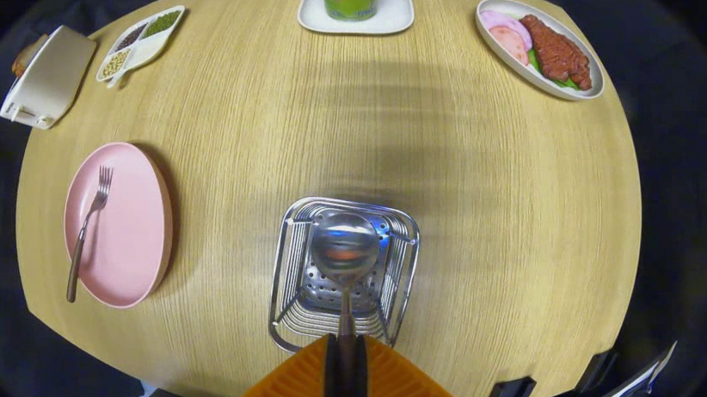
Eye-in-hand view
I want to know how far the round wooden table at (462,188) is from the camera. No need to be exact.

24 cm.

What distance is there between the pink plate at (135,248) and the white square coaster at (393,16)? No need to be exact.

About 42 cm, straight-line.

What is the direct line distance between the round wooden table at (462,188) and point (142,342)? No need to be exact.

approx 42 cm

Not the pixel distance, the real one: how far is point (446,185) from point (208,376)? No need to be exact.

Around 35 cm, point to point.

From this vantage point, how far off is point (382,54)? No need to be exact.

Somewhere near 26 cm.

Distance, point (517,119) to point (382,54)? No need to be exact.

It comes to 16 cm.

